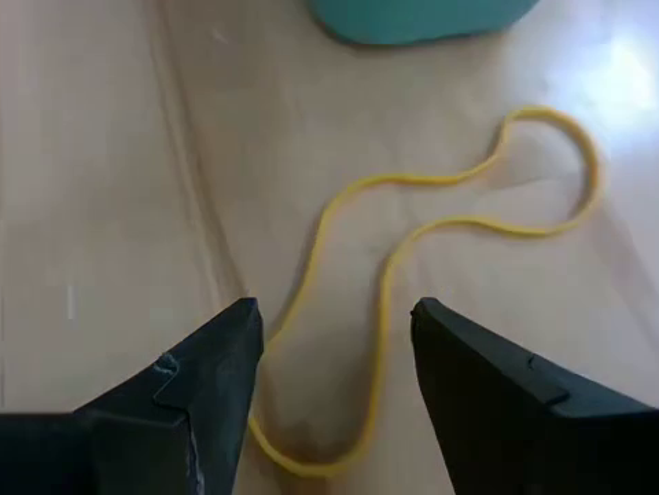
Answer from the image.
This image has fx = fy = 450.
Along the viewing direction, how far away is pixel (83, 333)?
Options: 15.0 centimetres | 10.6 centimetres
10.6 centimetres
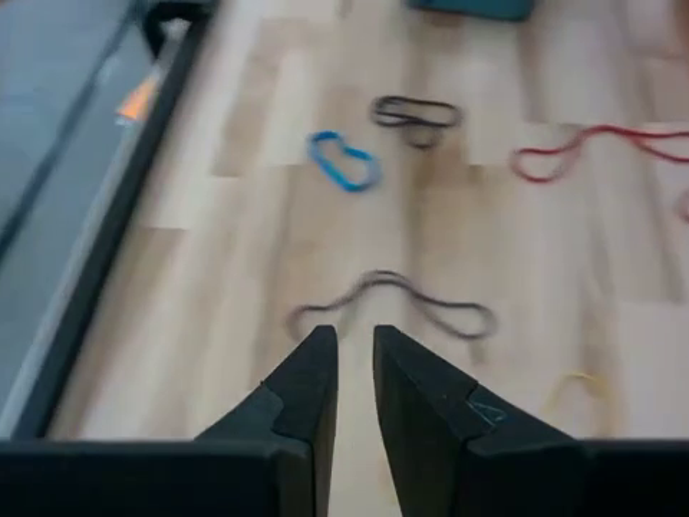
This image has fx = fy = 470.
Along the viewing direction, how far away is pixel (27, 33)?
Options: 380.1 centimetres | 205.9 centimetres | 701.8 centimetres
205.9 centimetres
